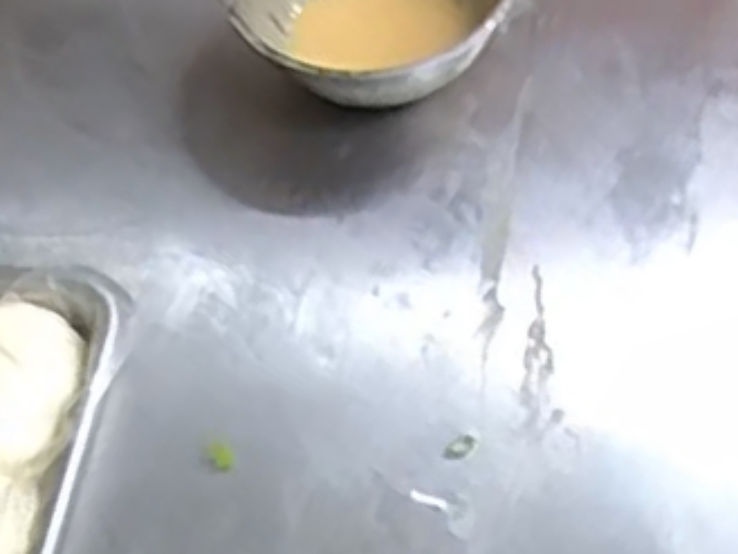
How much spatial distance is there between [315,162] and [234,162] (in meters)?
0.047

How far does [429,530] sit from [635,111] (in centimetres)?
28.3

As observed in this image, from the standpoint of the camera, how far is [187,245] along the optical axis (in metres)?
0.713

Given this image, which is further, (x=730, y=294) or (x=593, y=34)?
(x=593, y=34)

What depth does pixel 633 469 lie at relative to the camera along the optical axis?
0.604m

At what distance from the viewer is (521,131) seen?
2.395ft

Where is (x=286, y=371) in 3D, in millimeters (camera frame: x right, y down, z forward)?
(-43, 49, 654)

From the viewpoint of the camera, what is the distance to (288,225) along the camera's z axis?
0.711 m

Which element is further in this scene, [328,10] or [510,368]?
[328,10]

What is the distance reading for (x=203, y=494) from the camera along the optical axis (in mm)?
619

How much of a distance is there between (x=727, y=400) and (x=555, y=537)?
0.379 feet

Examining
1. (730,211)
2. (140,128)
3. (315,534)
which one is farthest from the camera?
(140,128)

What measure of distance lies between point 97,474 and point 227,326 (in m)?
0.105

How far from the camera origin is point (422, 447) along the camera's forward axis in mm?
621

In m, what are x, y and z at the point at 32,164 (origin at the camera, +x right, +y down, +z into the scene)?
(-0.208, -0.069, 0.771)

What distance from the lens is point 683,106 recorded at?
72.6cm

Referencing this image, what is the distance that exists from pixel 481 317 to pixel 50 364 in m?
0.225

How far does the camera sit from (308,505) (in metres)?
0.611

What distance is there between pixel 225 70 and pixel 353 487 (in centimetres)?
28.9

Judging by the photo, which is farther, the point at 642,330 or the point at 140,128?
the point at 140,128

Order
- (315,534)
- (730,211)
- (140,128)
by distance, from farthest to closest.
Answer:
1. (140,128)
2. (730,211)
3. (315,534)

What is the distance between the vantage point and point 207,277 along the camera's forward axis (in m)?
0.697

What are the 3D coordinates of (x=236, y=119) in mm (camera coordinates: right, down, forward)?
(-79, -94, 749)
